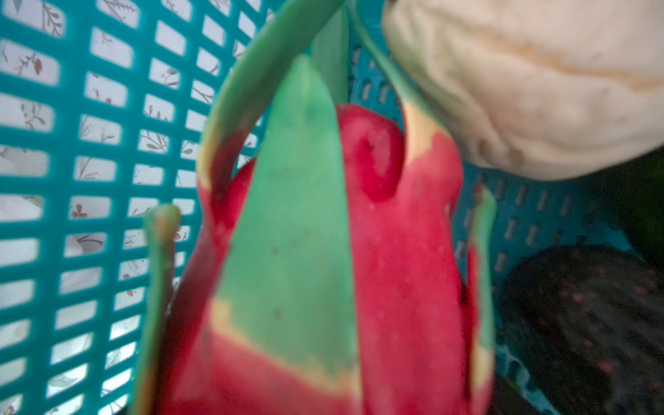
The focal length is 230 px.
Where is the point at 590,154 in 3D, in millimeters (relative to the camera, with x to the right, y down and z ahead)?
(59, -10, 53)

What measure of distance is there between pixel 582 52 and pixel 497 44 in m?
0.015

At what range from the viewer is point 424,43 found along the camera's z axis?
61 millimetres

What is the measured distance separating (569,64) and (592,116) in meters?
0.011

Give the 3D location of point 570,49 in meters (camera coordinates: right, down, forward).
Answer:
(0.048, -0.029, 0.046)

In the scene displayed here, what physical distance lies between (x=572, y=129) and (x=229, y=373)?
0.090 meters

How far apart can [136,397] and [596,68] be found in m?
0.118

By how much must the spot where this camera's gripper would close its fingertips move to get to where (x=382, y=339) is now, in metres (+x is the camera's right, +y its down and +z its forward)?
(0.013, -0.020, -0.040)

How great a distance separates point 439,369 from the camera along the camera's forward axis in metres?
0.055

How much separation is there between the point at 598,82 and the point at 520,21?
0.019 meters

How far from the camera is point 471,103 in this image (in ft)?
0.203

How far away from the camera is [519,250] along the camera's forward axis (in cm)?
10.9

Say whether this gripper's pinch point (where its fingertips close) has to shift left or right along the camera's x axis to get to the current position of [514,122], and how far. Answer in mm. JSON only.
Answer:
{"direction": "right", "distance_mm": 46}

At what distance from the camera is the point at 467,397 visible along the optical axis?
55mm

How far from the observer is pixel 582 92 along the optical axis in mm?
47

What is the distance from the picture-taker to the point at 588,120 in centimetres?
4.9

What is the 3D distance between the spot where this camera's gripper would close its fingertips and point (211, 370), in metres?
0.052

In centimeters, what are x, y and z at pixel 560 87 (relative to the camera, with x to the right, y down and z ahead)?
(4.8, -2.2, 4.8)

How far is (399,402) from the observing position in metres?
0.051

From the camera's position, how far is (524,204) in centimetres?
10.7
